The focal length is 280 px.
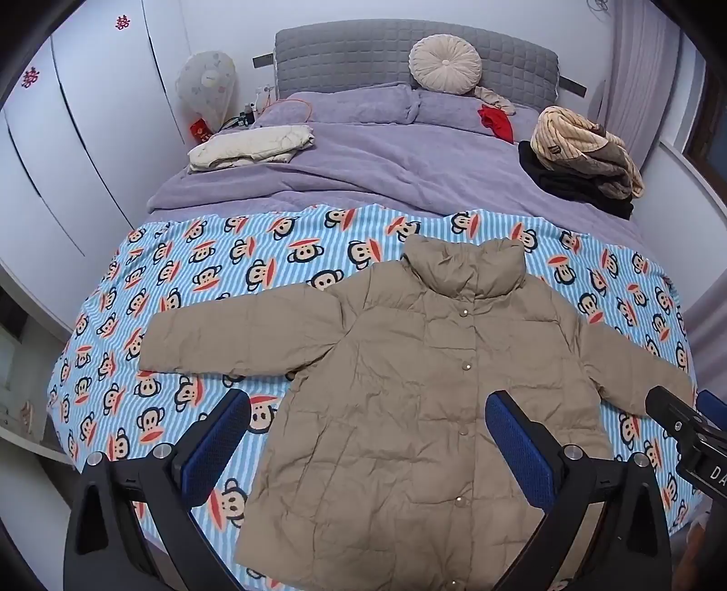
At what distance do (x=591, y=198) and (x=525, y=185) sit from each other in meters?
0.263

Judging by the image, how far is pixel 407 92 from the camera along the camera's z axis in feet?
3.609

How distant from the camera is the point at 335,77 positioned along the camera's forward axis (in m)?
1.166

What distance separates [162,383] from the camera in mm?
437

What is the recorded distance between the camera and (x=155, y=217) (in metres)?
0.717

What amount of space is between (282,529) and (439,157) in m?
0.970

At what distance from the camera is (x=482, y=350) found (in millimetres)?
425

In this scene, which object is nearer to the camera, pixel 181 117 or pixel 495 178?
pixel 495 178

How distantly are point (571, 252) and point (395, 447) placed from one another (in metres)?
0.601

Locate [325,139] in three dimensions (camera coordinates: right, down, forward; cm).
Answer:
(-14.8, -61.5, 86.7)

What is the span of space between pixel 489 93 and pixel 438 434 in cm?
154.2

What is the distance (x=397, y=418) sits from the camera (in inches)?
14.55

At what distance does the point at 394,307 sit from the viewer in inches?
18.72

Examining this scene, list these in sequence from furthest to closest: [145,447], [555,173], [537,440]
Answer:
1. [555,173]
2. [145,447]
3. [537,440]

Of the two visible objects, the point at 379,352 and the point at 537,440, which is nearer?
the point at 537,440

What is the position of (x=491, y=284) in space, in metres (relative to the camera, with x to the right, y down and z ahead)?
(0.220, -0.048, 0.462)

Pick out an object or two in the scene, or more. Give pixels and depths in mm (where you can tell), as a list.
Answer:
- blue striped monkey-print blanket (191, 291): 547 mm
- red cloth (498, 121): 963 mm
- grey quilted headboard (364, 50)
- lilac duvet (355, 168): 720 mm
- round pleated cushion (445, 64)
- folded cream garment (252, 148): 760 mm

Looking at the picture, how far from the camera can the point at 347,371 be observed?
1.358 ft
